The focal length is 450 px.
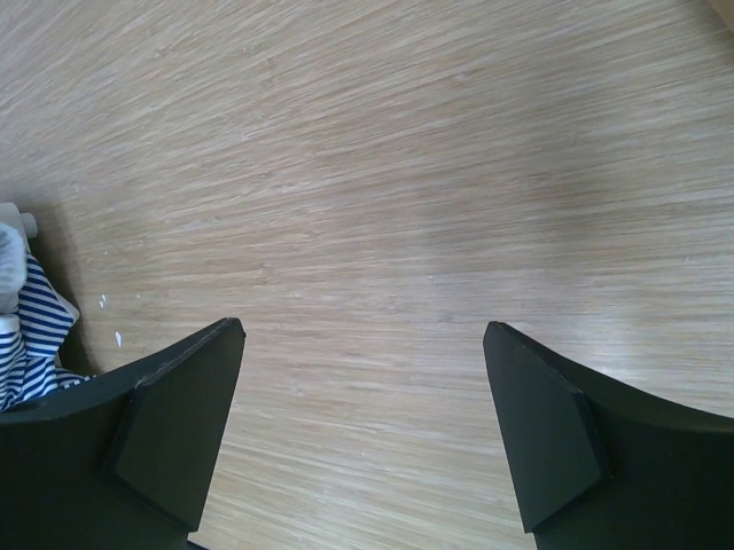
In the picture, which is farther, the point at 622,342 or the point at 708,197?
the point at 622,342

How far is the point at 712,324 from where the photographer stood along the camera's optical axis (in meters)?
0.19

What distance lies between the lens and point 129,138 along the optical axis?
37.8 centimetres

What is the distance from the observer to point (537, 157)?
0.691 ft

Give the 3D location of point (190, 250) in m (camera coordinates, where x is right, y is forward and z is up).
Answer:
(-0.145, 0.365, 0.020)

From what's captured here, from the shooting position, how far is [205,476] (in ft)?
0.39

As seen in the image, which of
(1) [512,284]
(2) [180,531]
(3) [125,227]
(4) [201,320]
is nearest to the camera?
(2) [180,531]

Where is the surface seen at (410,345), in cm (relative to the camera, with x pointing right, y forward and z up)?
(2.5, 27.0, -4.3)

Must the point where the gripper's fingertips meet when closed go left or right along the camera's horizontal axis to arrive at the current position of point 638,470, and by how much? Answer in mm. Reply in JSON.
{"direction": "right", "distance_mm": 42}

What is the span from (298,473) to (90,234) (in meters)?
0.31

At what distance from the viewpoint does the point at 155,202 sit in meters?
0.38

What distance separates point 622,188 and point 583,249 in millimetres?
31

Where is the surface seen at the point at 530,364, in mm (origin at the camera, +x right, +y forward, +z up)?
(39, 108, -22)

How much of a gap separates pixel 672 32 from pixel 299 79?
0.624 feet

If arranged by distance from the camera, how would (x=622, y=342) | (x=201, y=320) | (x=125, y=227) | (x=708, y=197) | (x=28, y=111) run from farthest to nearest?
(x=28, y=111) > (x=125, y=227) > (x=201, y=320) > (x=622, y=342) > (x=708, y=197)

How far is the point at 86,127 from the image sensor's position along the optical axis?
0.41 metres

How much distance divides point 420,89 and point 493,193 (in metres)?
0.07

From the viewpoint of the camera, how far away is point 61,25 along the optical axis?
1.302ft

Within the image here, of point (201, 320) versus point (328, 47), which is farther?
point (201, 320)

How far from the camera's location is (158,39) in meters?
0.33

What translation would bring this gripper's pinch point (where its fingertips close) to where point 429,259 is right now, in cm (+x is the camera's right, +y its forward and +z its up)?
(3.7, 10.2, 2.6)

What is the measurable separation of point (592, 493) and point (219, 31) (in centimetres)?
33.1

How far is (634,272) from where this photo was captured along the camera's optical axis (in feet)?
0.65

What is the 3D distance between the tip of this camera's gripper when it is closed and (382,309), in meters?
0.13

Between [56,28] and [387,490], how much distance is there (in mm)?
482

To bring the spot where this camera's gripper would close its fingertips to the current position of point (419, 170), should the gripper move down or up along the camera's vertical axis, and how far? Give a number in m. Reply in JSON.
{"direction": "up", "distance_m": 0.075}

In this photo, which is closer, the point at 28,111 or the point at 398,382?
the point at 398,382
